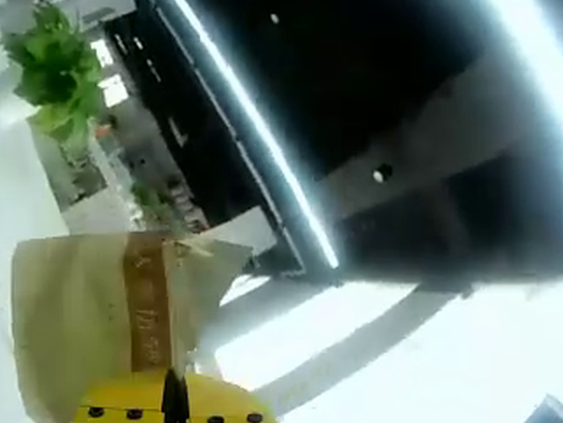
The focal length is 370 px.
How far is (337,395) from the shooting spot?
225.0cm

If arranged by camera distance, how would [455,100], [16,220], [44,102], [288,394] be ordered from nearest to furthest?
[16,220]
[44,102]
[455,100]
[288,394]

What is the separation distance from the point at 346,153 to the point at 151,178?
375.3cm

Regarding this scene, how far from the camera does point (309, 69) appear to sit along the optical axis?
329.0 cm

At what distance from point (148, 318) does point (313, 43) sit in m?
3.300

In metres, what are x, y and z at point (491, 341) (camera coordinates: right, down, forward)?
(1.380, 0.802, 1.992)

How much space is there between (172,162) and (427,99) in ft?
15.751

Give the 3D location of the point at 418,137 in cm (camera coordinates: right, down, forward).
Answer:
(108.2, -54.3, 272.3)

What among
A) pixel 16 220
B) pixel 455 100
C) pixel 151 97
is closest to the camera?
pixel 16 220

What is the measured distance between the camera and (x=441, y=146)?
8.430 ft

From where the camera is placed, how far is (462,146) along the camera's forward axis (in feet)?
7.867

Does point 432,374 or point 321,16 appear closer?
point 432,374

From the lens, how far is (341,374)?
2.527 meters

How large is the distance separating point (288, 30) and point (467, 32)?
5.905 ft

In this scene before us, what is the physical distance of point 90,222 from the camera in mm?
2966

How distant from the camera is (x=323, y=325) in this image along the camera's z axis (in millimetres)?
3667

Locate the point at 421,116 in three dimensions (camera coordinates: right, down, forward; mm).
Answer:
(1067, -668, 2570)

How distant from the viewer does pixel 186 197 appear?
6.417m

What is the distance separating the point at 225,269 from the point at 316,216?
4.524 meters

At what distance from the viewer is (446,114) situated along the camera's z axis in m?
2.372

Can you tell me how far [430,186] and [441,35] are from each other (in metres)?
1.232

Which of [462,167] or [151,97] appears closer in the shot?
[462,167]

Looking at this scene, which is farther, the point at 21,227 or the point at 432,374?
the point at 432,374
